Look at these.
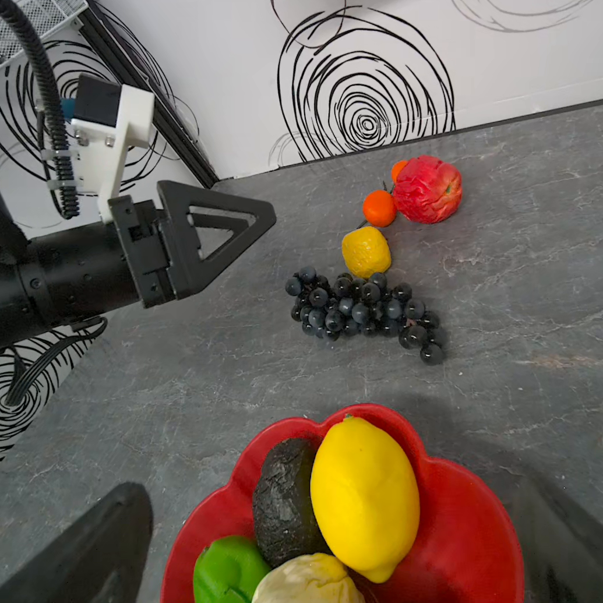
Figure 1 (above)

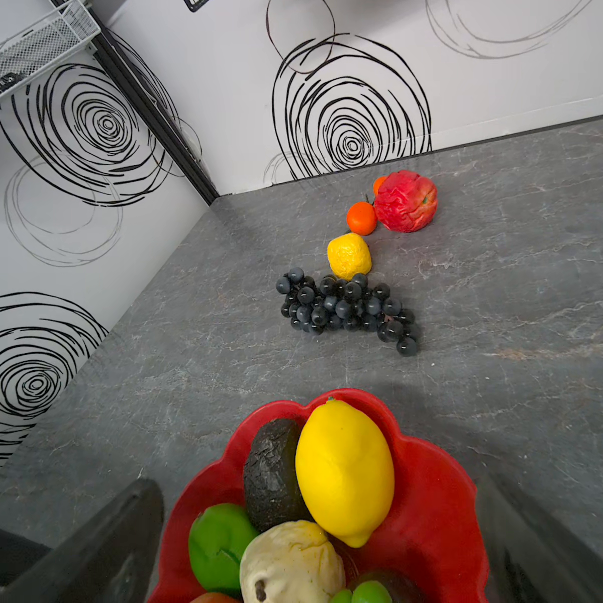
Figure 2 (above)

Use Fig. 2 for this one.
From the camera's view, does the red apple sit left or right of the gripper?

right

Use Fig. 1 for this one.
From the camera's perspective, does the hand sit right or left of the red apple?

left

